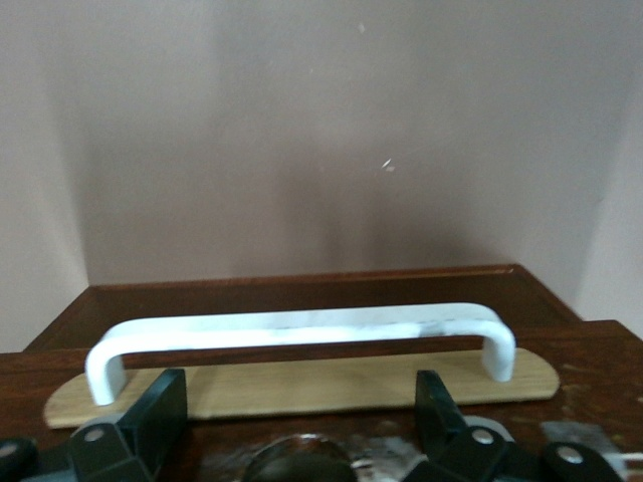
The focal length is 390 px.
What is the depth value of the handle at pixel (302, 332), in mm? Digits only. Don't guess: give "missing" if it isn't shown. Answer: 140
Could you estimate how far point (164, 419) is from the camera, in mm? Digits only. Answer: 131
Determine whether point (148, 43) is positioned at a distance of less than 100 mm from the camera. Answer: no
